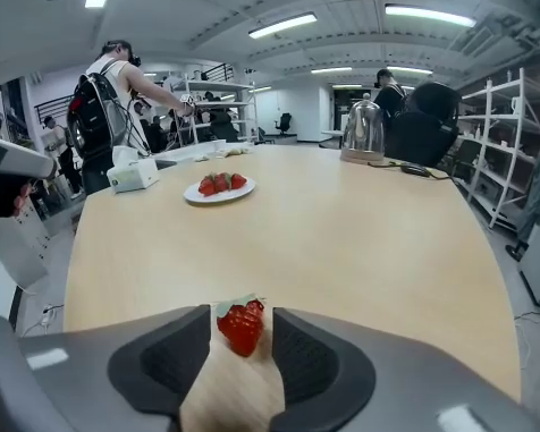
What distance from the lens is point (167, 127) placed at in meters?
3.661

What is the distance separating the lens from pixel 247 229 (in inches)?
8.88

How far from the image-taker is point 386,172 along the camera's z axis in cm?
45.9

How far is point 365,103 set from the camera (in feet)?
1.634

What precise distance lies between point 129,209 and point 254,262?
33.2 centimetres

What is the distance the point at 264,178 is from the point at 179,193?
0.209 metres

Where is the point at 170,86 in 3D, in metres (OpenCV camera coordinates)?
(-1.815, -2.545, 2.532)

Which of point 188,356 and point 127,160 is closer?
point 188,356

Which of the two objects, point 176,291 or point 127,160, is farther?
point 127,160

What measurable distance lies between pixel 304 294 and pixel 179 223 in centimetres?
20.8

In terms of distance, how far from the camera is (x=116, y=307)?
0.362 ft

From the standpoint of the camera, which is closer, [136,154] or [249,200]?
[249,200]

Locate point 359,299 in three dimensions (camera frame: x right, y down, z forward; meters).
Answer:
(0.076, 0.069, 0.130)

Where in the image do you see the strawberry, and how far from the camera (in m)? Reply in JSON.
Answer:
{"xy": [239, 328], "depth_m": 0.101}

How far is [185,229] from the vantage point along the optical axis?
0.753 ft

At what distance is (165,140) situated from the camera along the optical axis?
11.626 feet

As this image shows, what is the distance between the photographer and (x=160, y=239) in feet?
0.682

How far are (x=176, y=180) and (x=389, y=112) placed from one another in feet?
6.841
